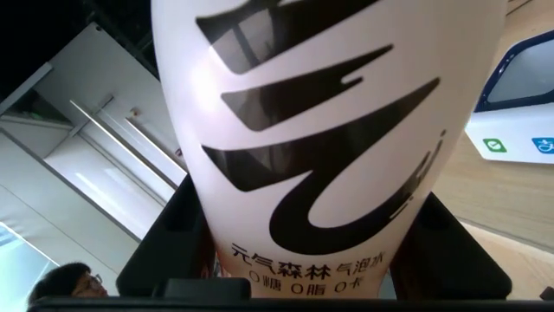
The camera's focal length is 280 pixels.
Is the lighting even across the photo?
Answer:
No, the upper left corner is very dark while the window area at the lower left is bright.
How far is it from the spot at pixel (x=519, y=113) over to pixel (x=157, y=277)? Round it. Say it as you would aloud.
Answer:
twenty-nine centimetres
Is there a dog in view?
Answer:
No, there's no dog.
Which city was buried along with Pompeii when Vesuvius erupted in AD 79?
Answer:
Herculaneum was also buried by the eruption of Vesuvius.
More than 10 centimetres between the camera and the spot at pixel (x=519, y=113)?
Answer:
yes
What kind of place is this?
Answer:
It looks like an indoor space with pale cabinets or panels and a light wood-toned surface.
What's the distance to pixel (x=280, y=153) from the camera position? Round it. Say it as you would aloud.
Answer:
five centimetres
Is it pixel (x=425, y=254) or the bottle at pixel (x=320, y=130) that's farther from the camera?
Answer:
pixel (x=425, y=254)
